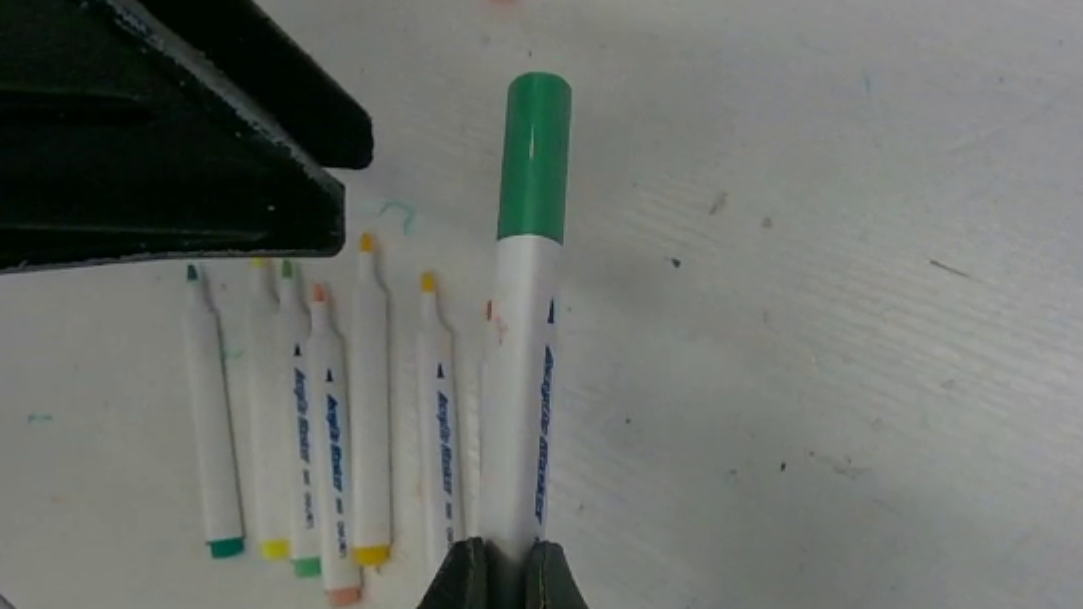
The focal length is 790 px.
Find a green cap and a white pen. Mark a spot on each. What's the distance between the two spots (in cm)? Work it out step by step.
Green cap: at (536, 130), depth ~ 14.3 cm
White pen: at (216, 466), depth ~ 29.2 cm
Gap across the image ~ 13.4 cm
Depth gap = 29.2 - 14.3 = 14.9 cm
Total distance = sqrt(gap across the image**2 + depth gap**2) = sqrt(13.4**2 + 14.9**2) = 20.0 cm
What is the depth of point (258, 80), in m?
0.160
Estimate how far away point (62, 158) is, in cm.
12.4
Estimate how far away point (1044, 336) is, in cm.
19.4
